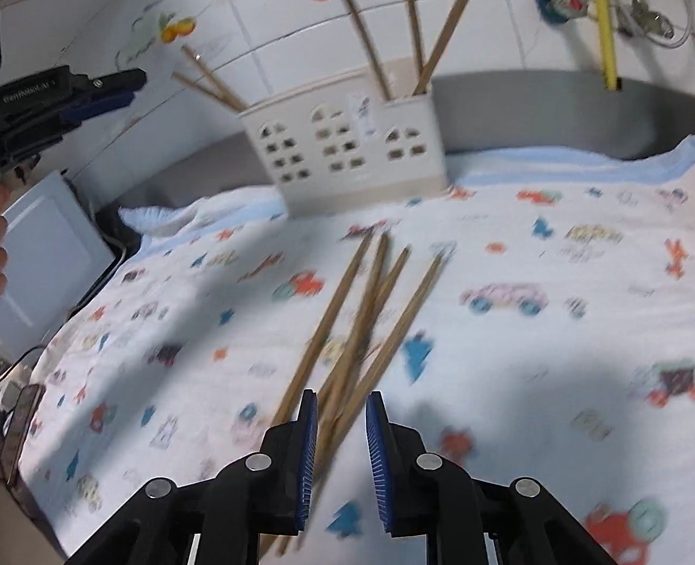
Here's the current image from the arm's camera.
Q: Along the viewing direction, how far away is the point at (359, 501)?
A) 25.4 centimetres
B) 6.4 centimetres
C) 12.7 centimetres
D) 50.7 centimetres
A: C
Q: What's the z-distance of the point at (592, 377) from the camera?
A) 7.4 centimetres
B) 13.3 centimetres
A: B
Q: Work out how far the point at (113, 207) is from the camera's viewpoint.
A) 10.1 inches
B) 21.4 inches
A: B
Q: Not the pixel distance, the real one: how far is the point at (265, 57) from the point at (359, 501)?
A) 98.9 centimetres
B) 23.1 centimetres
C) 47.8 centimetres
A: C
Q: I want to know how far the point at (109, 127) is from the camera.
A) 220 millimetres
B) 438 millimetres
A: B
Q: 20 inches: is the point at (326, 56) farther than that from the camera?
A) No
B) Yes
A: A
